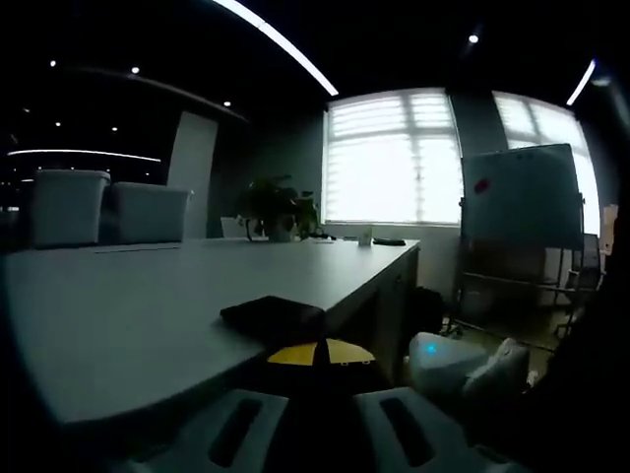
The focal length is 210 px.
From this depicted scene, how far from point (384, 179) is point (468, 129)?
3.387ft

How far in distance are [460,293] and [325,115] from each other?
2.288 meters

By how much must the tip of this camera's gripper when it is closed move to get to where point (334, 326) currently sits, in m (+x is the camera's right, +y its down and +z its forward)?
(0.013, 0.016, 0.026)

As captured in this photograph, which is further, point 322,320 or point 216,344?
point 322,320

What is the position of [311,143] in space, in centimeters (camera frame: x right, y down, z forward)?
(-10.9, -112.9, 224.4)

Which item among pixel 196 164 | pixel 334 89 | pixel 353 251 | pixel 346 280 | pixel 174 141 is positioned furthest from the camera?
pixel 196 164

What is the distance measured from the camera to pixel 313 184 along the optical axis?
2223 millimetres

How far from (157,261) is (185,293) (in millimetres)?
215

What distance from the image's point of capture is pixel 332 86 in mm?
1822

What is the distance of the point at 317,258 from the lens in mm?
420

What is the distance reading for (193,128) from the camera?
238.2 centimetres

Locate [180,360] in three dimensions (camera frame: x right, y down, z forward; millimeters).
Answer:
(-64, 54, 67)

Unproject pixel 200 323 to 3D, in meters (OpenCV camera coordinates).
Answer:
(-0.075, 0.052, 0.106)

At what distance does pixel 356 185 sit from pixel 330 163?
428 mm

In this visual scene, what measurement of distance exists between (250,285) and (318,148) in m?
2.276

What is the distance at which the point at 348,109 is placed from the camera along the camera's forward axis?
211.1 centimetres

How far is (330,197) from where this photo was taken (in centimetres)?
224.3

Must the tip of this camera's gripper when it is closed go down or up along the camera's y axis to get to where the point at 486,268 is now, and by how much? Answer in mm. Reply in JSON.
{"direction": "down", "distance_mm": 133}

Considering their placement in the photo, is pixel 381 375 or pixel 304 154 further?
pixel 304 154

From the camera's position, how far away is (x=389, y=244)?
776 mm

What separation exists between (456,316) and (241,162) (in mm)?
3211

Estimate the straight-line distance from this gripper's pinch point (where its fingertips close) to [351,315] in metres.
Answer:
0.074

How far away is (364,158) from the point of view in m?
2.037

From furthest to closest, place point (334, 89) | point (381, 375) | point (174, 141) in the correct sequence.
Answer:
point (174, 141) > point (334, 89) > point (381, 375)

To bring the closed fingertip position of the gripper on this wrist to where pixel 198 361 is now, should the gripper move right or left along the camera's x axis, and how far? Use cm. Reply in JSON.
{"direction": "left", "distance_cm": 5.3}

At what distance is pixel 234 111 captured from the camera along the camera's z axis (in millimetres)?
2590

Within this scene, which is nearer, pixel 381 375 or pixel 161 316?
pixel 381 375
